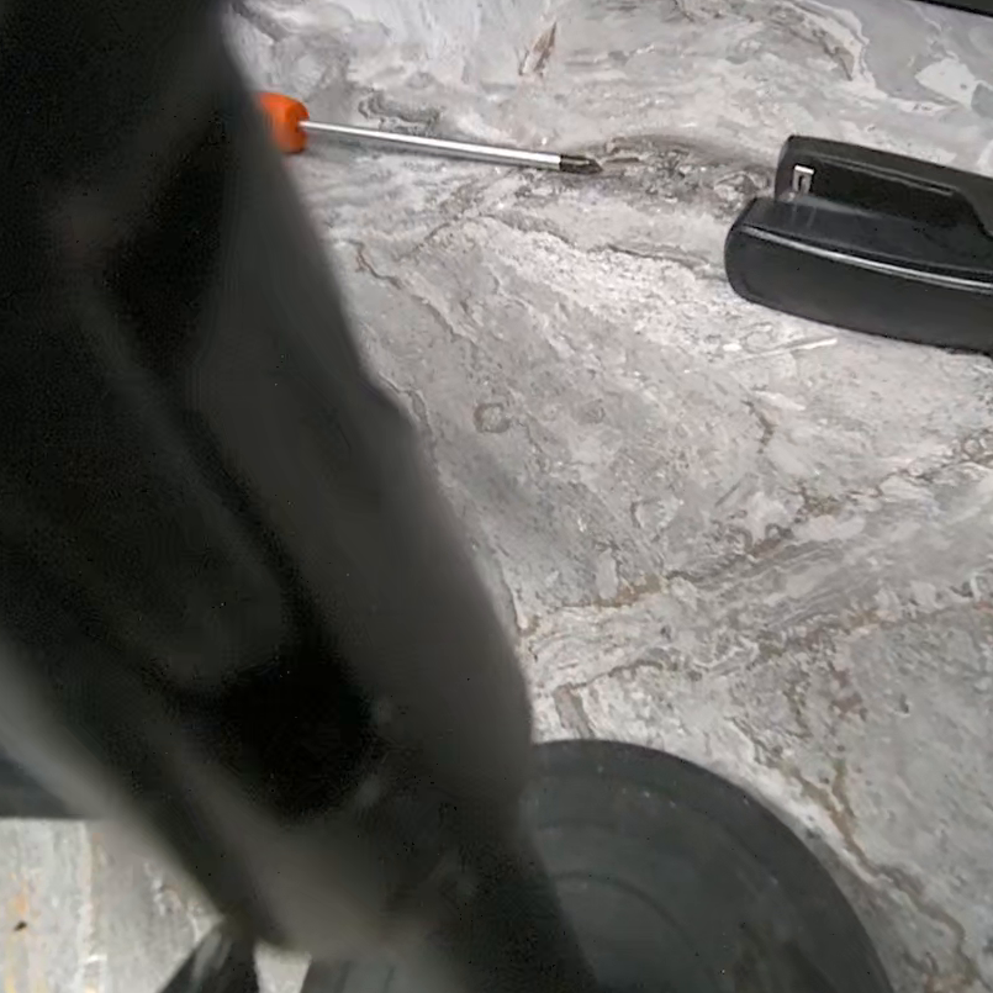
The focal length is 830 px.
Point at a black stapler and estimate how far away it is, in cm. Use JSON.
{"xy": [894, 247], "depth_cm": 23.7}
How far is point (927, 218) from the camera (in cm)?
25.1
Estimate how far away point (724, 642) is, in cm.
20.2
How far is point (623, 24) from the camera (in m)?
0.42
